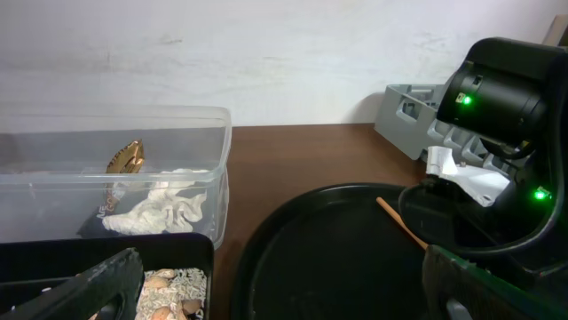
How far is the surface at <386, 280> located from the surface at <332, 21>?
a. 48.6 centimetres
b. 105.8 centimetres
a. 48.6 centimetres

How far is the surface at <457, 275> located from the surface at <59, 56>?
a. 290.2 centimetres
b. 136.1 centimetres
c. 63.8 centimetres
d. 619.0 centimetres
c. 63.8 centimetres

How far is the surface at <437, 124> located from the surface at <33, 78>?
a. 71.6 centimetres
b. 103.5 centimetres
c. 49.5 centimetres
a. 71.6 centimetres

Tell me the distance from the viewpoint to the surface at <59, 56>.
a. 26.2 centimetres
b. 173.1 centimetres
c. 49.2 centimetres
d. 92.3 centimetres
c. 49.2 centimetres

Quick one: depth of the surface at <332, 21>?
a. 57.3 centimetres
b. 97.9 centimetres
a. 57.3 centimetres

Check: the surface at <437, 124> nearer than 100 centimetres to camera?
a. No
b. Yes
b. Yes

